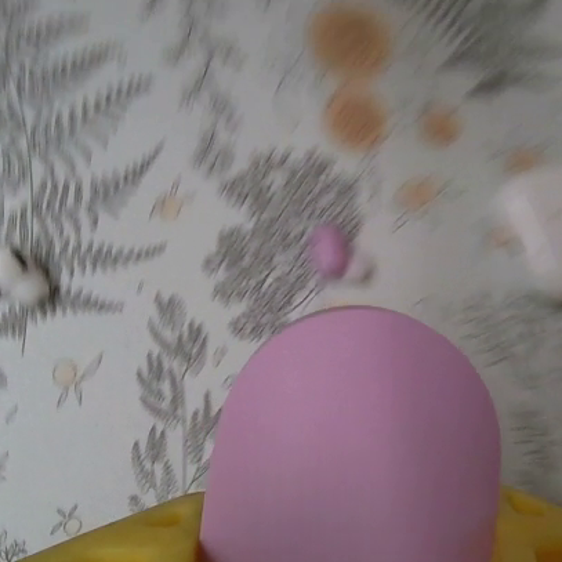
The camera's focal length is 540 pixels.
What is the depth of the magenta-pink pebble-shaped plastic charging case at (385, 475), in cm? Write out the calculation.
Physical span ≈ 4.0 cm
Opposite edges: (209, 475), (499, 475)
Apparent span = 499 - 209 = 290 px
Distance from the camera = focal length × physical span / apparent span = 540 × 4.0 / 290 = 7.4 cm
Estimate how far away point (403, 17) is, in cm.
25.9
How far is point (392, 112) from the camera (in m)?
0.246
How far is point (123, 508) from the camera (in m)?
0.187
